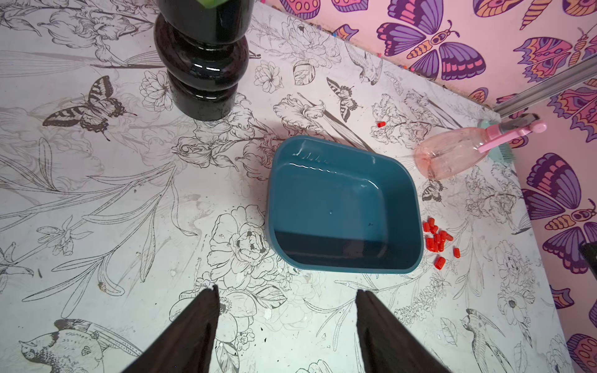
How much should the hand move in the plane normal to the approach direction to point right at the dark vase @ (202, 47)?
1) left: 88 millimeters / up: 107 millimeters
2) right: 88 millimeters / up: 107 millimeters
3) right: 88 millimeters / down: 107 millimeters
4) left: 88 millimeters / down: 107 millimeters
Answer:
1) left: 88 millimeters / up: 107 millimeters
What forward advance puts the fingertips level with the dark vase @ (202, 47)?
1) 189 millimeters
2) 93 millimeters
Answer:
1) 189 millimeters
